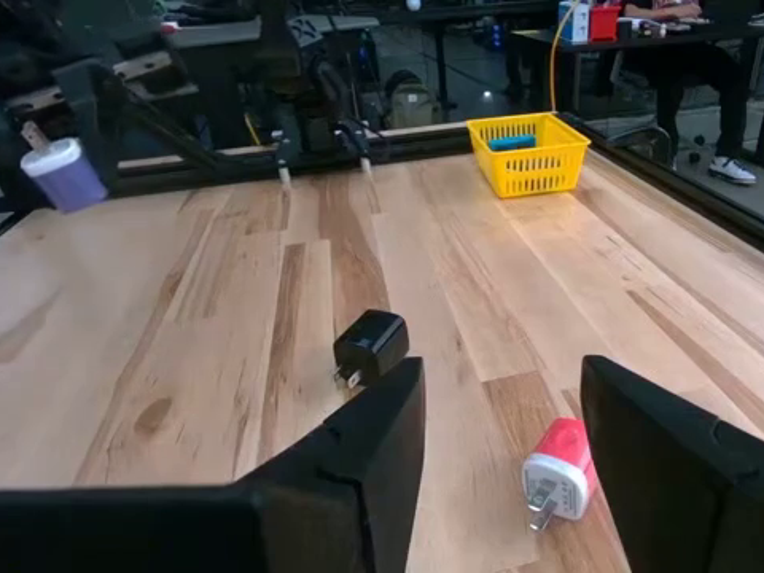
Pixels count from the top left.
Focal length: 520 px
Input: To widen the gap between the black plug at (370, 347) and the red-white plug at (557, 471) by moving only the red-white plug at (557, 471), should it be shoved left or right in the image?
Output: Right
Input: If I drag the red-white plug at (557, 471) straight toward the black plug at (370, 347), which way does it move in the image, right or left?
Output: Left
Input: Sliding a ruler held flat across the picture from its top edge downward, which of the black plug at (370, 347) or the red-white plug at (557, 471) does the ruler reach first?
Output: The black plug
